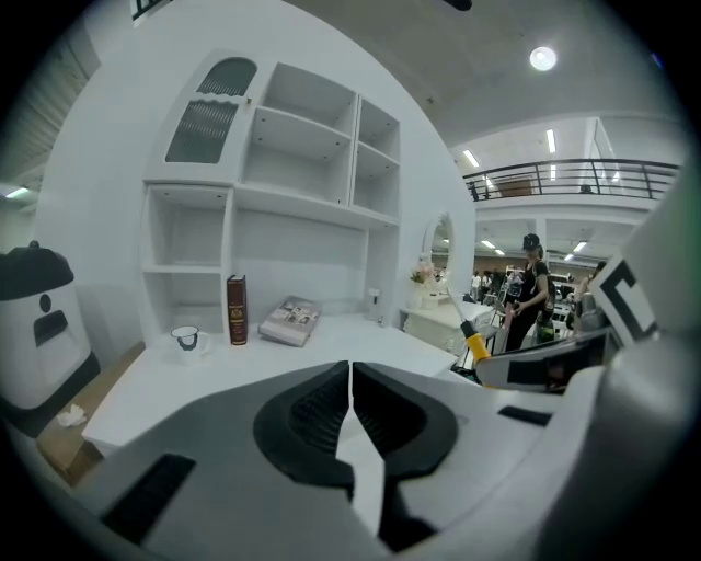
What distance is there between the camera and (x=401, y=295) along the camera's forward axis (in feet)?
4.095

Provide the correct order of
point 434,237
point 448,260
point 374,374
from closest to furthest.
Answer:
point 374,374
point 434,237
point 448,260

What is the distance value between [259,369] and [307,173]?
86.8 cm

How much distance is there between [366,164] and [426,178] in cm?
83.3

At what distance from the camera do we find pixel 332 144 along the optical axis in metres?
0.620

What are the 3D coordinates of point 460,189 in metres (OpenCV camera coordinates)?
(1.362, -1.130, 1.673)

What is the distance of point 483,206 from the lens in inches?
134.87

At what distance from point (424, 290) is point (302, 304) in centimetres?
94.3

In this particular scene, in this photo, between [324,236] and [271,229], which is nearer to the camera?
[271,229]

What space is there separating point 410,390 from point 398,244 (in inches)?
30.84

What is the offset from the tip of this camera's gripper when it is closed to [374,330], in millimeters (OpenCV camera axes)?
(105, 186, 656)

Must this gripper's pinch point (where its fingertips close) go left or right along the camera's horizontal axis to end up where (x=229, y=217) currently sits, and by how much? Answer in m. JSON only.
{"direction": "left", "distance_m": 0.376}

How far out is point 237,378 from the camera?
335 millimetres

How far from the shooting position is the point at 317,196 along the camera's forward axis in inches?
31.23

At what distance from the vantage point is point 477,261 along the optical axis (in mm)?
4959

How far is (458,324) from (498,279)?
5675 mm

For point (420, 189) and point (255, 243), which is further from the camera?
point (420, 189)

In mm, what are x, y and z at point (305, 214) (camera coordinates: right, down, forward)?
(-207, -303, 715)

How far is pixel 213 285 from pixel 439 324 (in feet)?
4.168

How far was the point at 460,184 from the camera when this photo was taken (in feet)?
5.491

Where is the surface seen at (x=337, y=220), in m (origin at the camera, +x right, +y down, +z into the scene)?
(-0.062, -0.300, 0.803)

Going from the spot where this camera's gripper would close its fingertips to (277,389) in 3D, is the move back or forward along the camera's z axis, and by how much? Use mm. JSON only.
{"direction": "back", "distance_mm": 42}

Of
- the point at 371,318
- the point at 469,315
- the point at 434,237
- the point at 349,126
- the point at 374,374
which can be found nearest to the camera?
the point at 374,374

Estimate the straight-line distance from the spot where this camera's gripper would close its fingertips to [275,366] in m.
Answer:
0.426

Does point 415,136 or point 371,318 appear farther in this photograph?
point 415,136

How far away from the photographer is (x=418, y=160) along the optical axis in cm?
118.7

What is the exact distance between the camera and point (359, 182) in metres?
0.913
